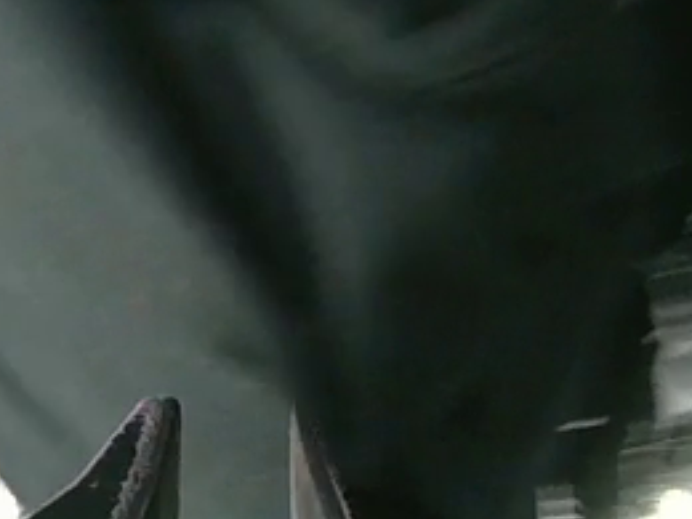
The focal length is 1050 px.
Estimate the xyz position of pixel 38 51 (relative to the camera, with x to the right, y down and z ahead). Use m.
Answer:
(-0.046, -0.031, 0.152)

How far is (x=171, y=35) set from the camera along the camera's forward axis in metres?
0.14

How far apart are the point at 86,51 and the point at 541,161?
0.226 ft

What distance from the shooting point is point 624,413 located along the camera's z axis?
0.13m

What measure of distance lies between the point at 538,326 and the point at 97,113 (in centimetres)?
6.8

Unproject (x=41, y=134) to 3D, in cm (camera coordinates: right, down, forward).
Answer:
(-4.9, -2.0, 16.2)

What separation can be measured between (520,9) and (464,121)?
0.02 metres

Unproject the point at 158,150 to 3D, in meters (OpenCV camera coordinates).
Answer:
(-0.026, -0.015, 0.142)

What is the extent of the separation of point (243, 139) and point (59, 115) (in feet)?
0.12

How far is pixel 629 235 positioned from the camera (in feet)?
0.39

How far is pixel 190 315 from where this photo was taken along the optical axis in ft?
0.50

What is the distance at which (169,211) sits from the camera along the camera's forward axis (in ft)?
0.47

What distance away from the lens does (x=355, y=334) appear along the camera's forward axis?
13.2cm

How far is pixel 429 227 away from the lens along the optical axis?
12.2 cm

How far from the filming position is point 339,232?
0.13m

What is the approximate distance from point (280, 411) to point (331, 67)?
0.163ft

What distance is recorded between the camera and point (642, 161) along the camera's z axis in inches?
4.46
